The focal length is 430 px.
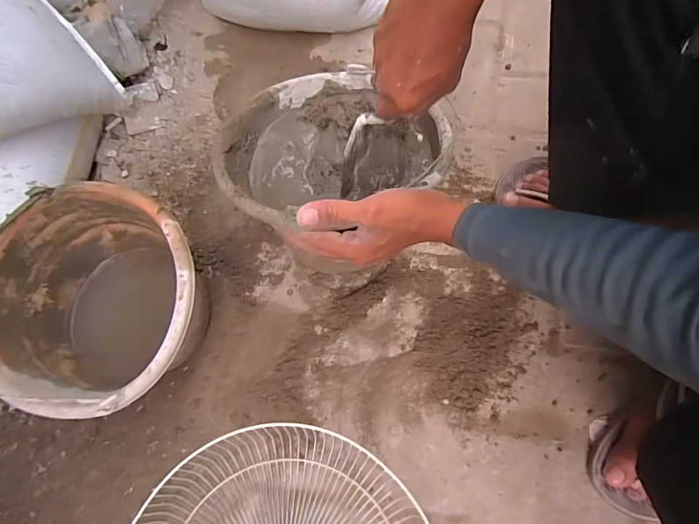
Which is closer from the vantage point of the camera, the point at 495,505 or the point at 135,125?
the point at 495,505

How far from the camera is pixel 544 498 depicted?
1.606ft

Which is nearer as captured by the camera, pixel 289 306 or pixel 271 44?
pixel 289 306

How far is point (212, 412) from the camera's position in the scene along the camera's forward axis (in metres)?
0.56

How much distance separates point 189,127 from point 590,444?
2.362ft

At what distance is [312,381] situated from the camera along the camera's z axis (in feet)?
1.83

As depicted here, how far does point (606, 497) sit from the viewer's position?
1.553 feet

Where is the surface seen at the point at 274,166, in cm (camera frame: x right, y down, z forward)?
(-8.9, -11.6, 53.1)

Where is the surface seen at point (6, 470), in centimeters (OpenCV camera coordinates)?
(-41.7, 25.5, 55.2)

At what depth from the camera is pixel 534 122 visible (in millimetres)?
637

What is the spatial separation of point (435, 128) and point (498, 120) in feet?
0.68

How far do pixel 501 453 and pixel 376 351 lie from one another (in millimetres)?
192

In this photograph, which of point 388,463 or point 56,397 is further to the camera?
point 388,463

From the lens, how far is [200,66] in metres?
0.74

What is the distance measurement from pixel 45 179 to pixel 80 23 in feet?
0.85

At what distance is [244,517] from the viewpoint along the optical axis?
51.0 cm

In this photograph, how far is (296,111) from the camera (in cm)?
56.1

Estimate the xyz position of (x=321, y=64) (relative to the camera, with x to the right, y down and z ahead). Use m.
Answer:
(-0.045, -0.328, 0.723)

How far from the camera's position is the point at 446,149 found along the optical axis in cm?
46.3

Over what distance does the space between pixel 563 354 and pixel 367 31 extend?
1.926ft

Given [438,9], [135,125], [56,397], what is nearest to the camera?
[438,9]

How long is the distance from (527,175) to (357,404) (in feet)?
1.27

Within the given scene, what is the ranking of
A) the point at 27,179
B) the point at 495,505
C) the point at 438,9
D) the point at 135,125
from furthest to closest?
1. the point at 135,125
2. the point at 27,179
3. the point at 495,505
4. the point at 438,9
